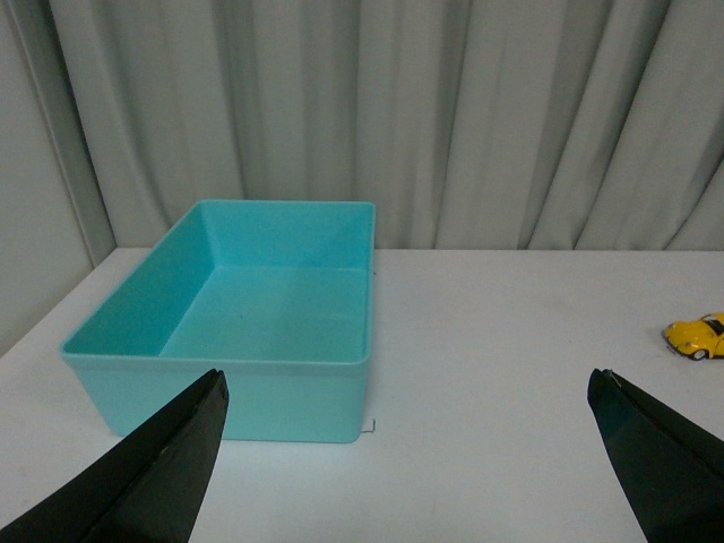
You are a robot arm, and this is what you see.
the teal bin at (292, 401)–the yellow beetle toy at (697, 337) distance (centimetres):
42.9
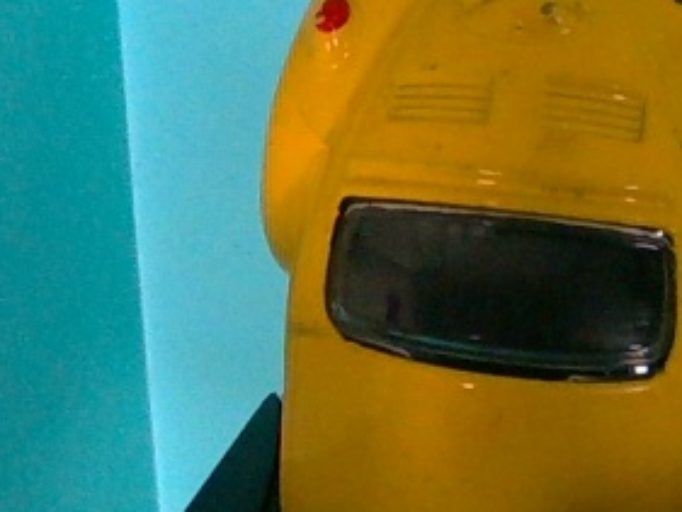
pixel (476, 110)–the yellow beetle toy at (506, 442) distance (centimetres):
2.6
